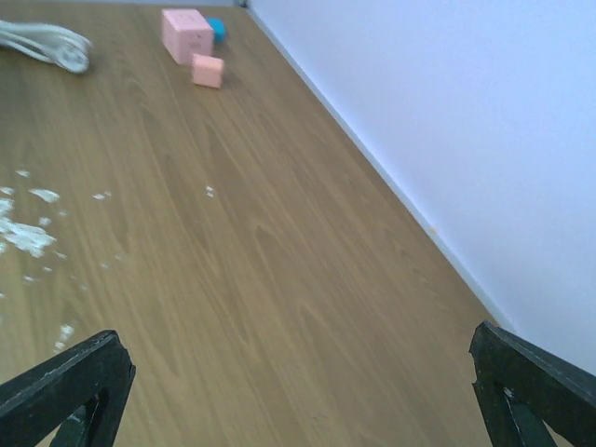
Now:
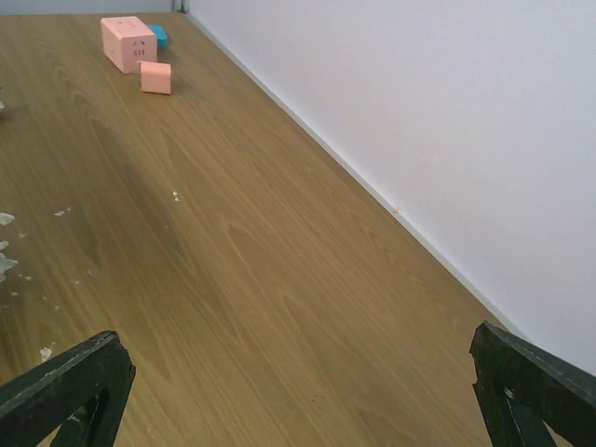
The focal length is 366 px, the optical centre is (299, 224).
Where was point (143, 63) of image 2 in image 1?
[197, 56]
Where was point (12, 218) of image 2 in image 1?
[56, 197]
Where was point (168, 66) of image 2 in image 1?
[220, 61]
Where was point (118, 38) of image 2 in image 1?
[177, 30]
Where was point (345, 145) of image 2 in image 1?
[388, 156]
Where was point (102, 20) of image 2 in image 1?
[164, 12]
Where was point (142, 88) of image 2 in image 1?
[194, 80]
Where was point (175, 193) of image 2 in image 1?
[209, 187]
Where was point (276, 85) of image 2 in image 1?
[325, 87]
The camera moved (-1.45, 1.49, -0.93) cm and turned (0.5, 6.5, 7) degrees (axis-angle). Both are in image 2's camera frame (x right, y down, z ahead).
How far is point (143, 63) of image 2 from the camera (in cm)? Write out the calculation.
Same point in image 1: (197, 56)
Lens distortion: small
Corrected for the turn = (197, 56) rotated by (-0.5, -6.5, -7) degrees = (130, 70)
Parallax in x = 130 - 143 = -13 px
Pixels from centre = 130 - 299 = -169 px
Depth = (focal length * move right - pixels from centre * move ahead) / parallax = (366 * (-1.45) - (-169) * (-0.93)) / (-13) = (-530.7 - 157.17) / (-13) = -687.87 / (-13) = 52.9 cm
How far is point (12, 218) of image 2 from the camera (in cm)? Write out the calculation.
Same point in image 1: (56, 197)
Lens distortion: small
Corrected for the turn = (56, 197) rotated by (-0.5, -6.5, -7) degrees = (-10, 233)
Parallax in x = -10 - 12 = -22 px
Pixels from centre = -10 - 299 = -309 px
Depth = (focal length * move right - pixels from centre * move ahead) / parallax = (366 * (-1.45) - (-309) * (-0.93)) / (-22) = (-530.7 - 287.37) / (-22) = -818.07 / (-22) = 37.2 cm
